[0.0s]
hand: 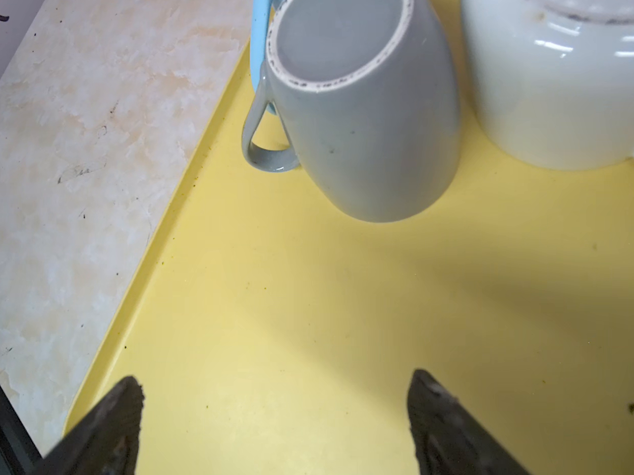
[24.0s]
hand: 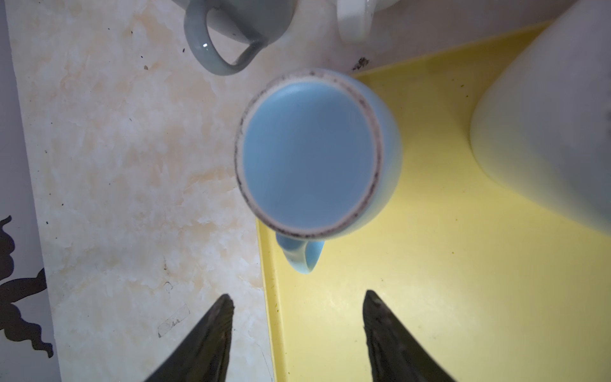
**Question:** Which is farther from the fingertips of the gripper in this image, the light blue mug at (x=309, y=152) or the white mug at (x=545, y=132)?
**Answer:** white mug

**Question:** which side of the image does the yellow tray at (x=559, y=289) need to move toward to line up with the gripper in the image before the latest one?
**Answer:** left

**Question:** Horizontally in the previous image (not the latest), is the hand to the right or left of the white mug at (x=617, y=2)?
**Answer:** left

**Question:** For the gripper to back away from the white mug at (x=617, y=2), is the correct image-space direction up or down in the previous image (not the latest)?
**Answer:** down

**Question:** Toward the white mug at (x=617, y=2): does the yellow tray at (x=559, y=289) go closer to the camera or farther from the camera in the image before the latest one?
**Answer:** closer

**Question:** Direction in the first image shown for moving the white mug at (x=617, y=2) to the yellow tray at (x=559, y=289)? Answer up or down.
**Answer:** down

